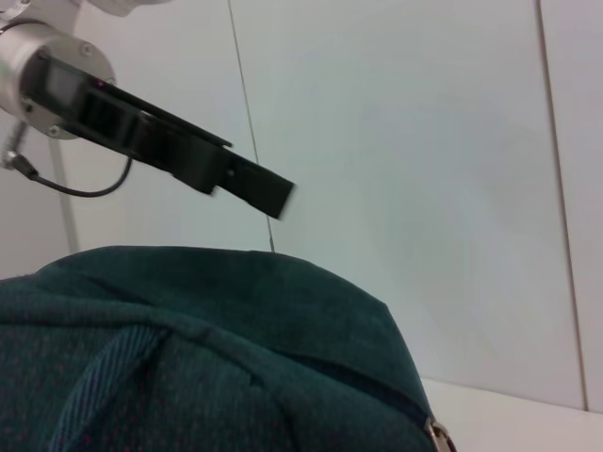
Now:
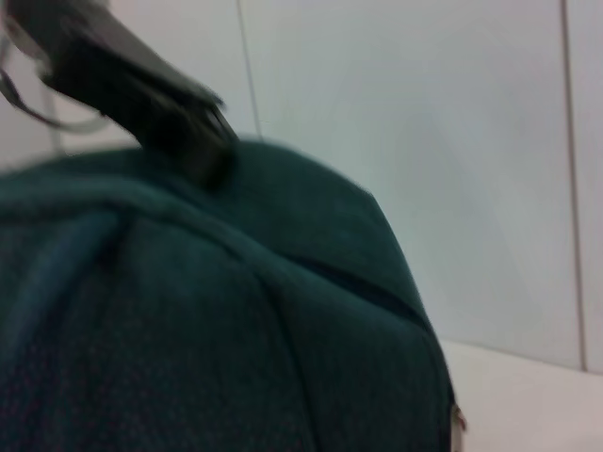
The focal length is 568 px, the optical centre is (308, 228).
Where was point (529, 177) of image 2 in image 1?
[525, 228]
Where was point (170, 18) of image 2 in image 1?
[176, 85]
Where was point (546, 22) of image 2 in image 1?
[530, 83]
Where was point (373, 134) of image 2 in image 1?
[373, 189]
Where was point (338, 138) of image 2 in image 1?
[340, 194]
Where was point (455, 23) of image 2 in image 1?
[445, 86]
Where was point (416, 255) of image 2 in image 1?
[421, 305]
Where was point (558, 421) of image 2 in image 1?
out of view
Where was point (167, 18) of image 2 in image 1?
[173, 85]
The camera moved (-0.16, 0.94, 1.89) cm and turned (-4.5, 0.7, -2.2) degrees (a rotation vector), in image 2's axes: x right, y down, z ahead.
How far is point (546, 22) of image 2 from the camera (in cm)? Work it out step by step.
In image 1: (530, 83)
Lens distortion: small
With the camera's turn undone = (530, 83) rotated by (4.5, -0.7, 2.2) degrees = (533, 44)
Shift in y = 44 - 22 = 22 px
Pixels from centre = 44 - 228 = -184 px
Depth = (focal length · move down - pixels from centre · move ahead) / shift = (568 · 0.94 - (-184) · 1.89) / 22 = (533.92 - (-347.76)) / 22 = 881.68 / 22 = 40.1 cm
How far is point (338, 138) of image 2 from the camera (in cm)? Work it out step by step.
In image 1: (340, 194)
Lens distortion: small
With the camera's turn undone = (340, 194) rotated by (4.5, -0.7, 2.2) degrees = (335, 150)
Shift in y = 150 - 138 = 12 px
Pixels from centre = 150 - 228 = -78 px
Depth = (focal length · move down - pixels from centre · move ahead) / shift = (568 · 0.94 - (-78) · 1.89) / 12 = (533.92 - (-147.42)) / 12 = 681.34 / 12 = 56.8 cm
